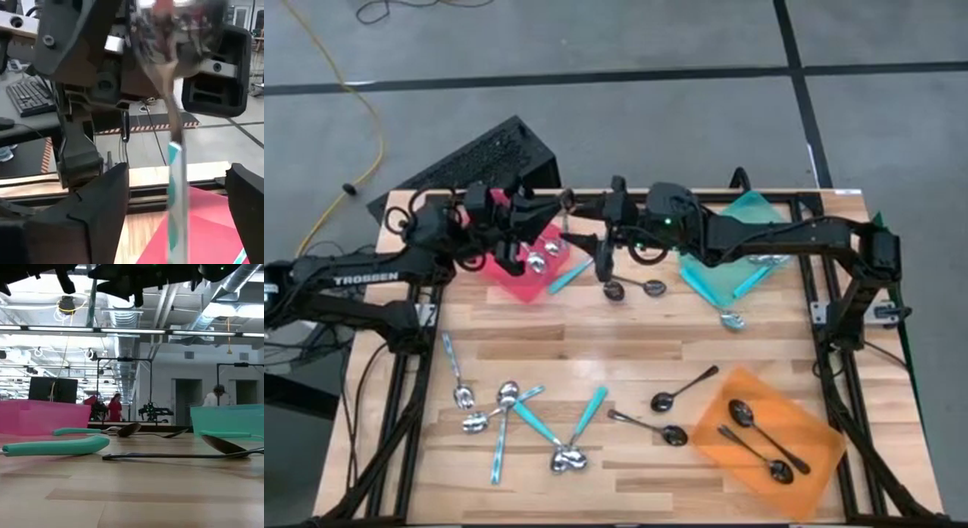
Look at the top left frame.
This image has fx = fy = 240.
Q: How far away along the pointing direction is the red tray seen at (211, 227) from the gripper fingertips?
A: 29.7 centimetres.
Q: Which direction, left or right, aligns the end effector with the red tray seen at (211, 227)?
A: Right.
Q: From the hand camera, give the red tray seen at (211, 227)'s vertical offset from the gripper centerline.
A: Down by 30.1 centimetres.
